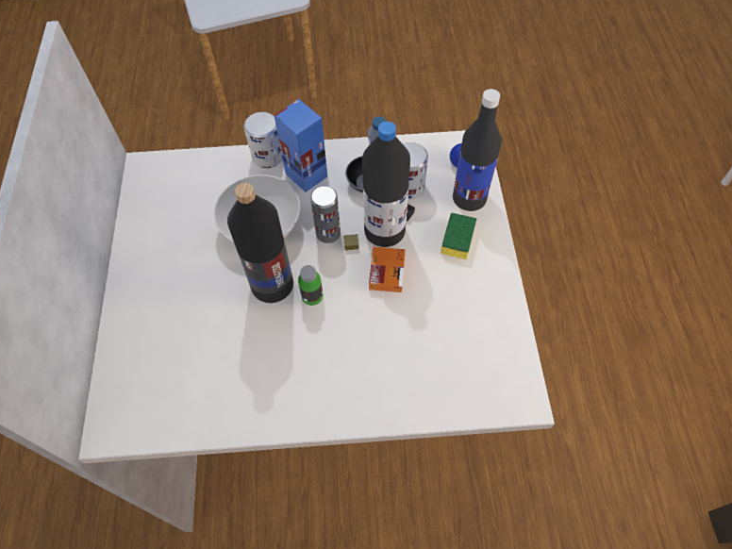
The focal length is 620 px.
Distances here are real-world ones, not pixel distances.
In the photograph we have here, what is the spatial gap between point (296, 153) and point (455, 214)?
13.93 inches

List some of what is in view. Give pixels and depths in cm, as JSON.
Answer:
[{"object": "box", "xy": [302, 144], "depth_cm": 126.1}, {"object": "bottle", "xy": [310, 286], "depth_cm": 118.5}, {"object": "sponge", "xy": [458, 236], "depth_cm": 128.3}]

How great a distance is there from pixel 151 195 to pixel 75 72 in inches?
11.57

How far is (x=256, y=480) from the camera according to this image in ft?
6.152

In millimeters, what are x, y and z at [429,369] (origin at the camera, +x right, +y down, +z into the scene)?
(120, 178, 1176)

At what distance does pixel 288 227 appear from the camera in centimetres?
131.8

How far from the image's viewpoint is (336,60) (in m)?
2.775

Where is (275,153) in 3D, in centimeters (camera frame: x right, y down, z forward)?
(-20.1, -27.1, 138.9)

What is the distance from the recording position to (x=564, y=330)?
2106mm

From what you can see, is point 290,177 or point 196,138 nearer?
point 290,177

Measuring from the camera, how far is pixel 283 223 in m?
1.339

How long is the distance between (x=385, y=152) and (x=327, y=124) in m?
1.565

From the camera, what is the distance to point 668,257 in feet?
7.363

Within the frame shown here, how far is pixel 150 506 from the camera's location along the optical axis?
4.819 feet

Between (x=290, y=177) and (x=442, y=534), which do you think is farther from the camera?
(x=442, y=534)

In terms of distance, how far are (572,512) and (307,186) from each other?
123.1cm

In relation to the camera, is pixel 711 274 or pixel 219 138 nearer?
pixel 711 274

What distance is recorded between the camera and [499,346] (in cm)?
119.7
